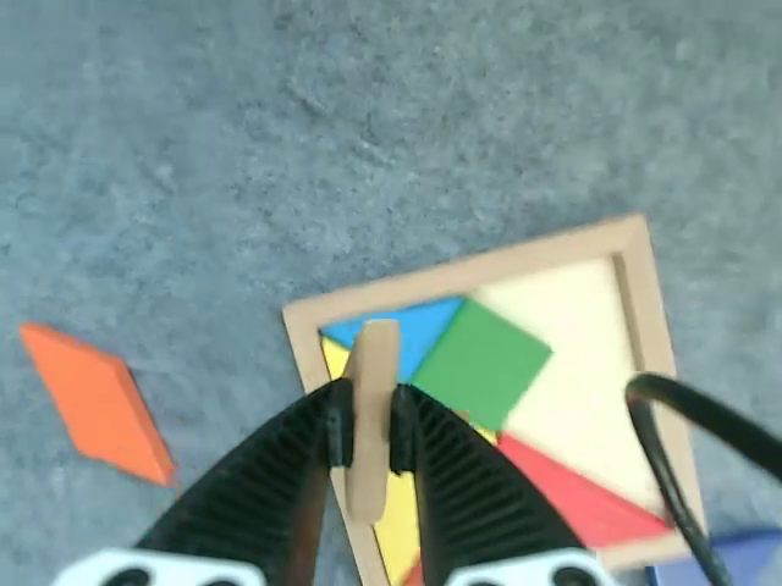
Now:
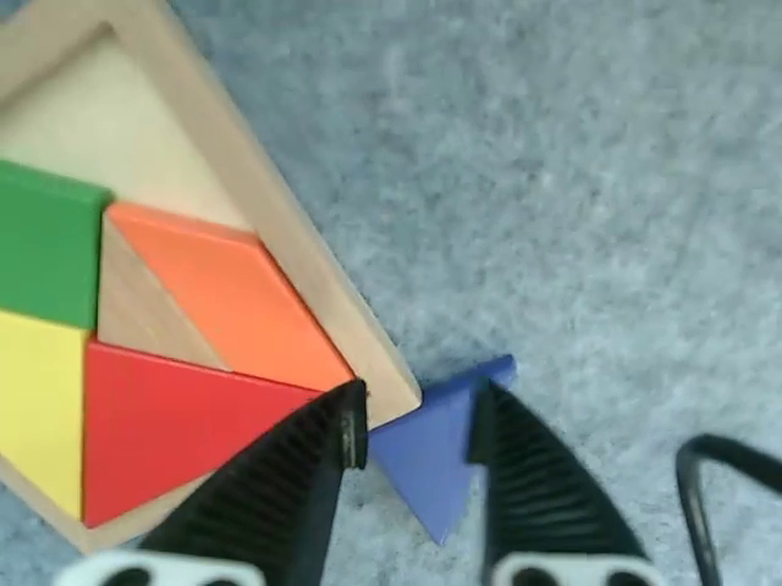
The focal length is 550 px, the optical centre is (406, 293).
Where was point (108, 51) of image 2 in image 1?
[598, 265]
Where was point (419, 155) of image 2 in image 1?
[762, 372]
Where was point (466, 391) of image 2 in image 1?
[746, 548]
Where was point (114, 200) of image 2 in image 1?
[555, 353]
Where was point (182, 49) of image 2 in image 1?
[654, 278]
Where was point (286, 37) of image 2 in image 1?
[704, 282]
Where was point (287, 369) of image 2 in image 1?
[630, 502]
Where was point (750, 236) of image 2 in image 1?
out of view
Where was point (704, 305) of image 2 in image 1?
out of view
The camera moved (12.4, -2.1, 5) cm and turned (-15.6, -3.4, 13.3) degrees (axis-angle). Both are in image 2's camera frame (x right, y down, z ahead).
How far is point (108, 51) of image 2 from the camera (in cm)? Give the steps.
Match in image 1: (598, 265)
Lens distortion: small
Without the rotation = (598, 265) rotated by (15.6, 3.4, -13.3) degrees = (618, 55)
Parallax in x = 618 - 108 = 510 px
Pixels from centre = 618 - 406 = 212 px
Depth = (focal length * move right - pixels from centre * move ahead) / parallax = (550 * 12.4 - 212 * 5) / 510 = (6820 - 1060) / 510 = 5760 / 510 = 11.3 cm
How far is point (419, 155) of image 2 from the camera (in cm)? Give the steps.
Match in image 1: (762, 372)
Lens distortion: small
Without the rotation = (762, 372) rotated by (15.6, 3.4, -13.3) degrees = (809, 129)
Parallax in x = 809 - 419 = 390 px
Pixels from centre = 809 - 406 = 403 px
Depth = (focal length * move right - pixels from centre * move ahead) / parallax = (550 * 12.4 - 403 * 5) / 390 = (6820 - 2015) / 390 = 4805 / 390 = 12.3 cm
